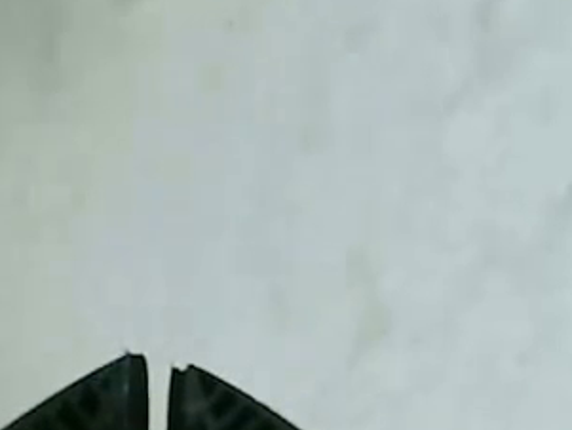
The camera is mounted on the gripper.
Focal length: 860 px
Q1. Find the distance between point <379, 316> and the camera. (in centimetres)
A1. 21.2cm

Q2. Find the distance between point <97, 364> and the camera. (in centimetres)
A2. 20.5cm

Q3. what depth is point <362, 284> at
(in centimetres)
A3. 21.1cm

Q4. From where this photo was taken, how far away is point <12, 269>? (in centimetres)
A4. 20.1cm

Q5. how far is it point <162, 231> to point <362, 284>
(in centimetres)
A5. 5.0cm

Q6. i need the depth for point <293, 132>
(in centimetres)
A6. 20.6cm

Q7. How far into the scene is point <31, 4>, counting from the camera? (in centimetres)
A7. 19.7cm

